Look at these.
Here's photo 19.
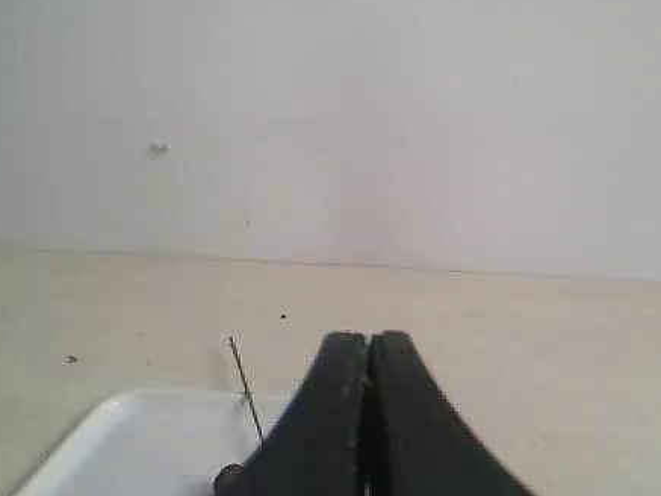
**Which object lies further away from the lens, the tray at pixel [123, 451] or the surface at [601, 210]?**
The surface at [601, 210], I'd say.

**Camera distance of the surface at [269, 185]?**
About 71.6 centimeters.

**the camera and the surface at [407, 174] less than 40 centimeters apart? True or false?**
False.

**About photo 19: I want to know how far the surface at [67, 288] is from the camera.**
71.9 centimeters or so.

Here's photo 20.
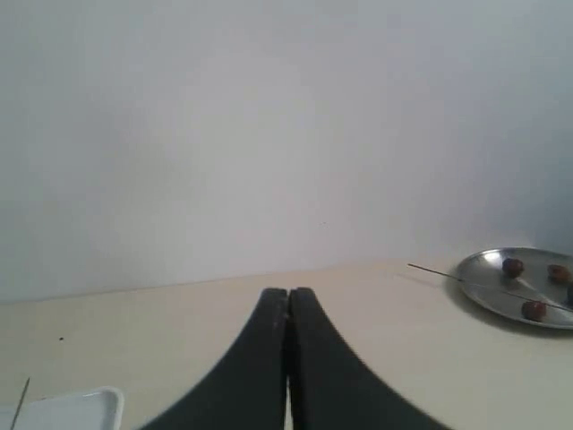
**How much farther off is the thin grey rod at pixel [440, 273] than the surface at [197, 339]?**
12.9 centimeters more distance.

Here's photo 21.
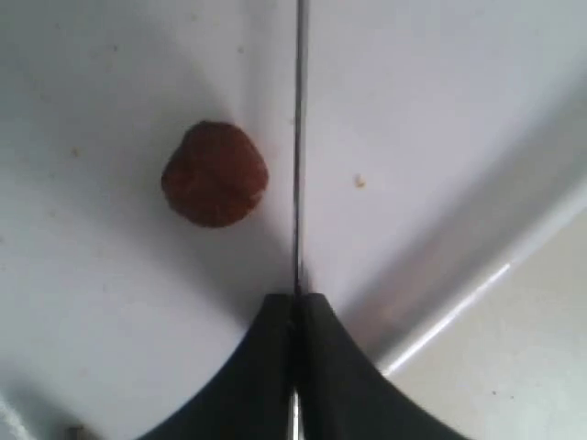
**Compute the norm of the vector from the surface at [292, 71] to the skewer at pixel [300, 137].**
~1.6 centimeters

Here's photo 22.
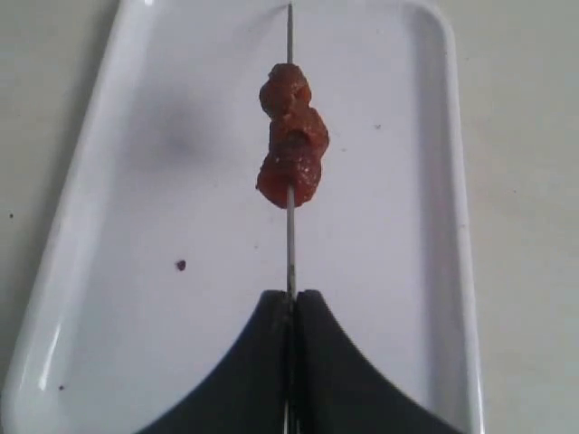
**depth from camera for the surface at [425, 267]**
Depth: 21.3 centimeters.

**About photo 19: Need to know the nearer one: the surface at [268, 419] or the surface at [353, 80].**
The surface at [268, 419].

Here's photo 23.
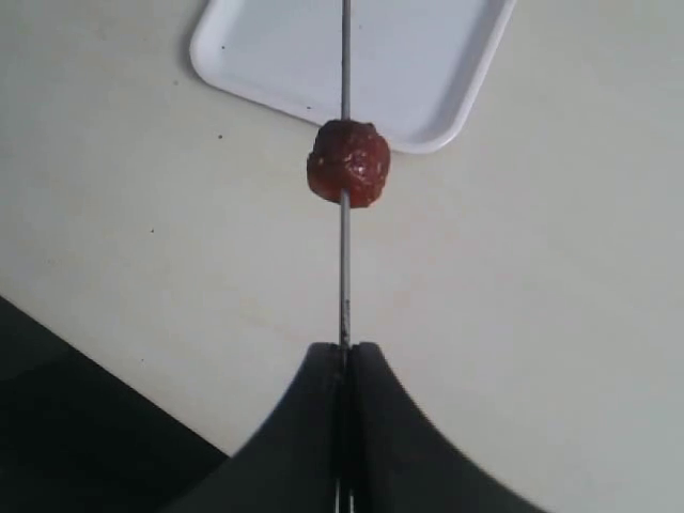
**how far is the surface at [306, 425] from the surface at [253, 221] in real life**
Approximately 26.2 centimeters.

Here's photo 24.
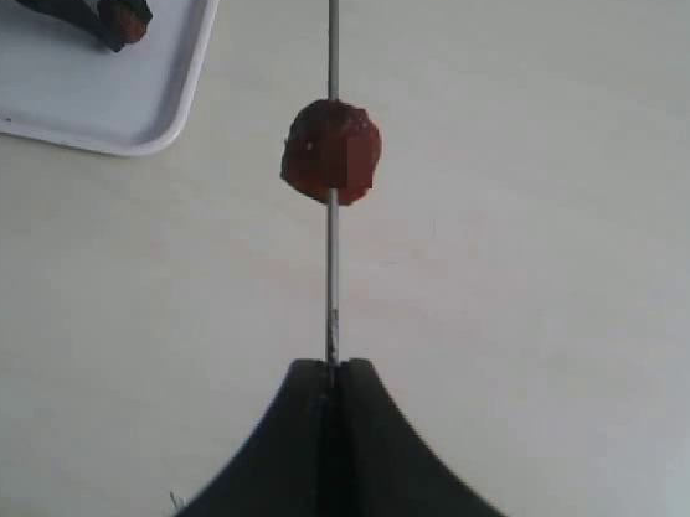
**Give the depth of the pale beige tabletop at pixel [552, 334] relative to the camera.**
35.2 centimeters or so.

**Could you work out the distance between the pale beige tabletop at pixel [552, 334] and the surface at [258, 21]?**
I get 25.7 centimeters.

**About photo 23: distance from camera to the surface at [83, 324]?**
Looks like 33.9 centimeters.

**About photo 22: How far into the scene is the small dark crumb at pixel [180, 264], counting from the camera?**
Roughly 21.3 centimeters from the viewpoint.

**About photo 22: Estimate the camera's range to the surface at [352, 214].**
Looks like 22.3 centimeters.

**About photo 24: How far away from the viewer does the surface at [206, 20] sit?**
It's roughly 36.8 centimeters from the lens.

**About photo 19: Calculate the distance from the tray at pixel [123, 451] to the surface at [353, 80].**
Roughly 35.1 centimeters.

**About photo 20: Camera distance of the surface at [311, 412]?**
The surface at [311, 412] sits about 6.5 centimeters away.

